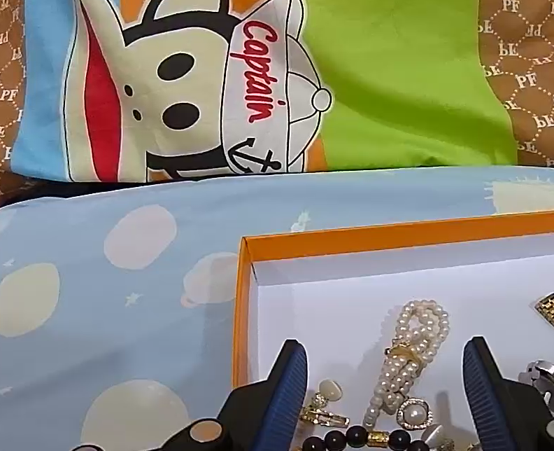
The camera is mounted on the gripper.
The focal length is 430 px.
viewer distance to point <248, 357> (centimeters): 16.2
viewer distance to point <312, 185> (centimeters): 26.3
viewer distance to point <516, 13> (centimeters): 28.0
viewer distance to point <173, 351> (centimeters): 18.5
viewer distance to point <173, 19> (centimeters): 28.8
viewer distance to point <343, 371> (centimeters): 16.7
camera range to point <550, 354> (centimeters): 15.4
